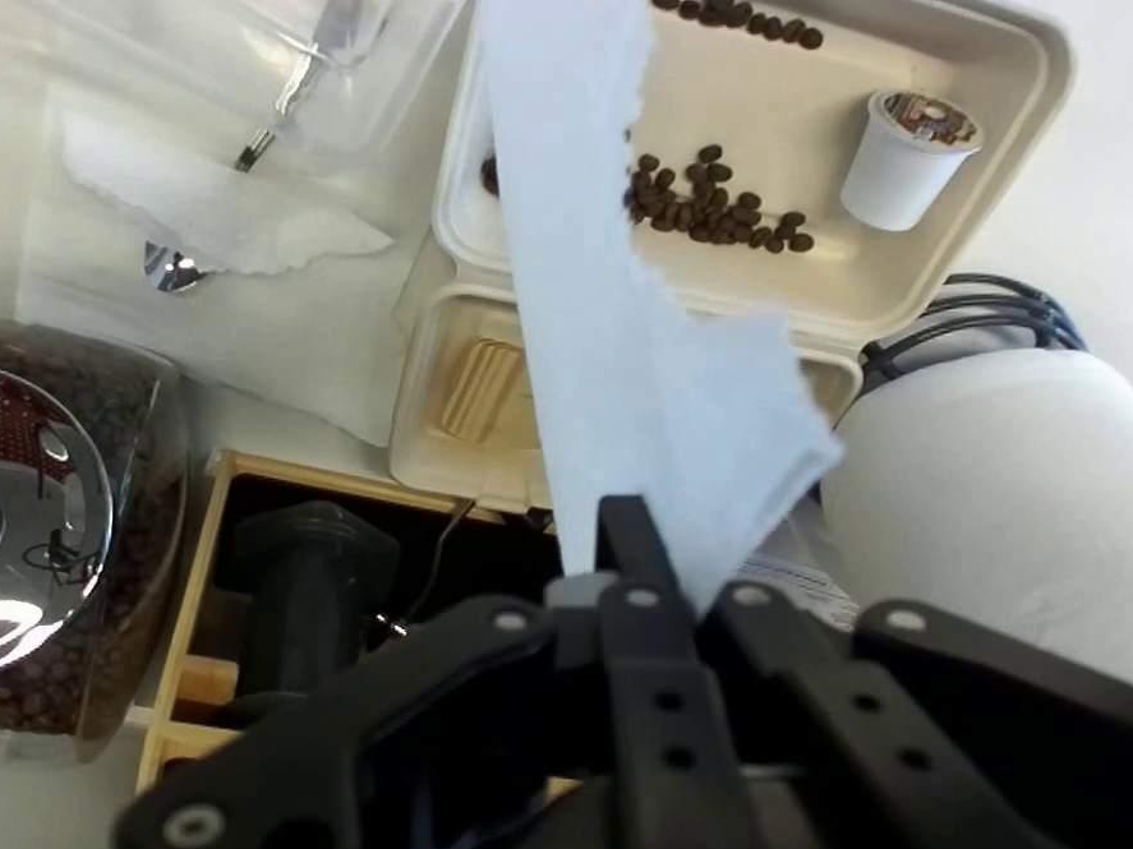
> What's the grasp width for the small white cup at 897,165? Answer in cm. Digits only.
4.1
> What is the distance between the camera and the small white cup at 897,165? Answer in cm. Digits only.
40.4
